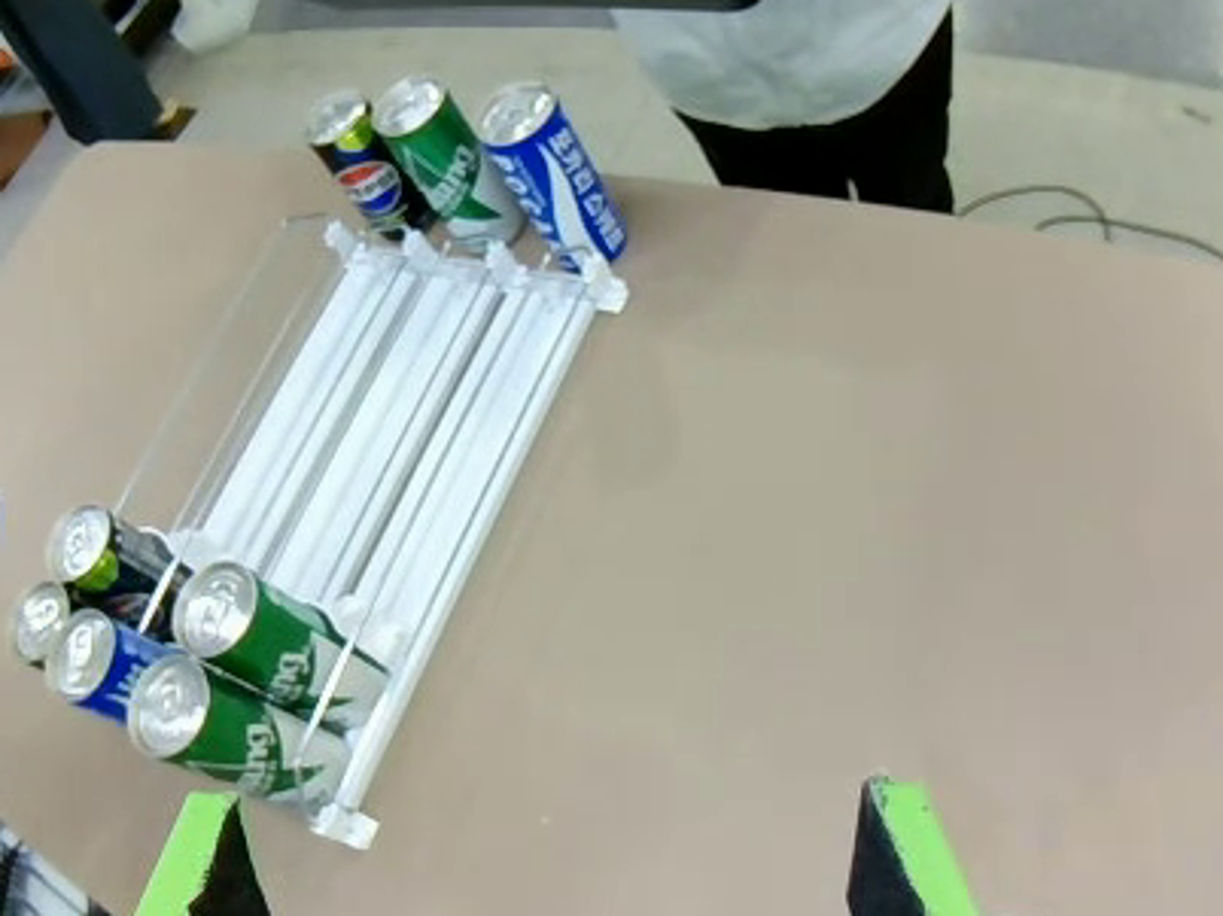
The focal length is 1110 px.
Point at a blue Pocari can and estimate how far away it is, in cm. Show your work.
Location: (527, 132)
Edge pixels: (519, 197), (588, 157)
Size in the image = √((588 − 519)² + (197 − 157)²) = 80 px
Actual size ≈ 4.9 cm
Depth = focal length × actual size ÷ size in the image = 1110 × 4.9 ÷ 80 = 68.0 cm
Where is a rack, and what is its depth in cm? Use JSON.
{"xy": [412, 360], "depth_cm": 73.9}
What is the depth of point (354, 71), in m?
2.491
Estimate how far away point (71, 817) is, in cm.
68.0
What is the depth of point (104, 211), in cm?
100.3
